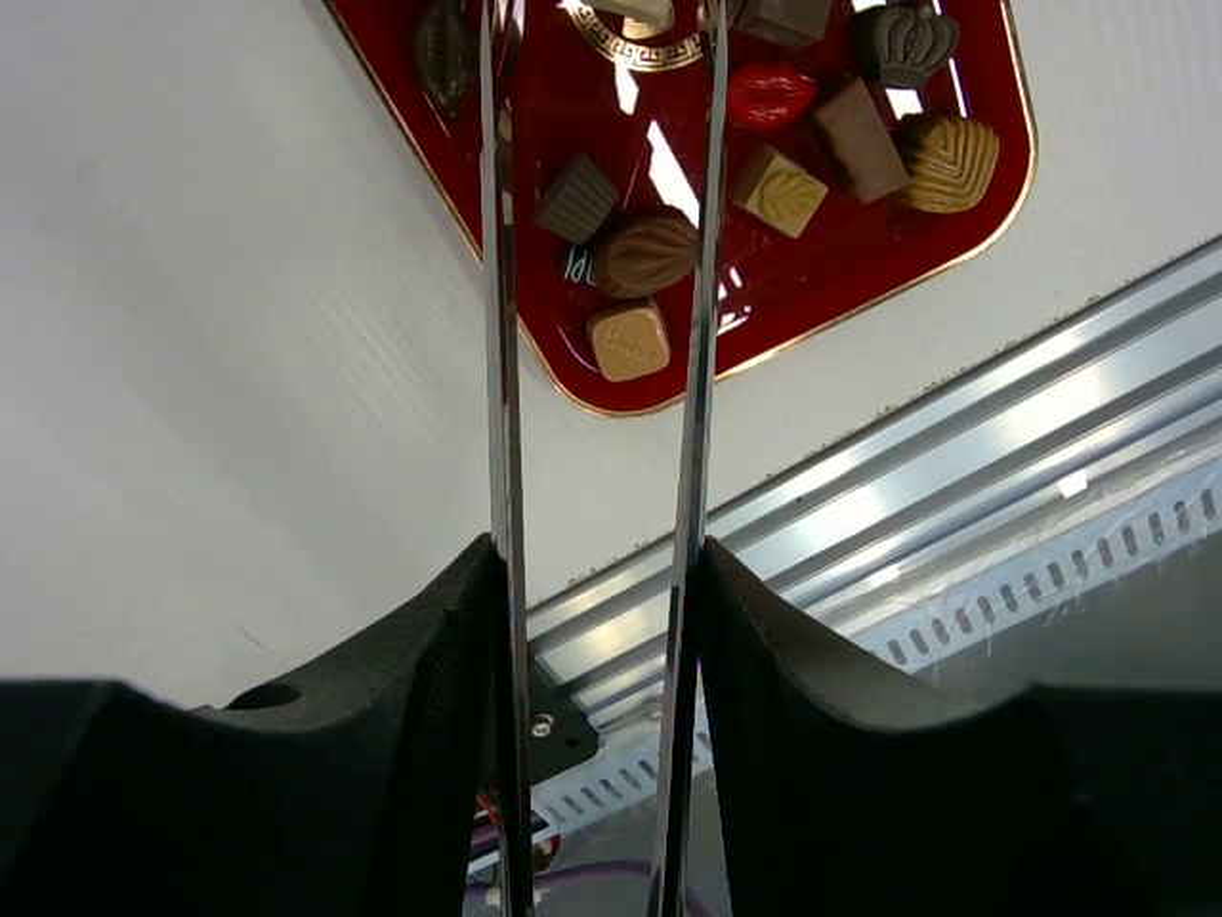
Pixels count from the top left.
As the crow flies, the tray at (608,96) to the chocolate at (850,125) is 0.072 m.
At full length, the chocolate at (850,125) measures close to 0.033 m.
